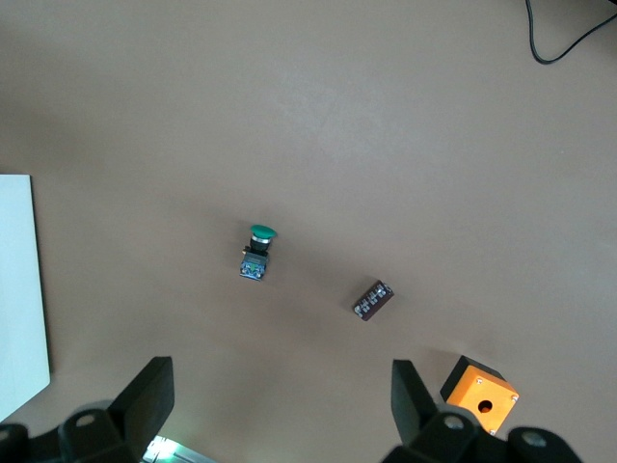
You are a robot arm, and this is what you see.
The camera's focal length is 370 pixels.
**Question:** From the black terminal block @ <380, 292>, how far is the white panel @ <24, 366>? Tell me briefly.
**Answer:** Roughly 0.563 m.

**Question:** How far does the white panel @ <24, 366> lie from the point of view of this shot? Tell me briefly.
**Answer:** About 0.575 m.

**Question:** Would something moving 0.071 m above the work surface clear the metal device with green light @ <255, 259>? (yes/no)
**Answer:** Yes

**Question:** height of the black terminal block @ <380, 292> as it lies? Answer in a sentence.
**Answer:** It stands 0.028 m high.

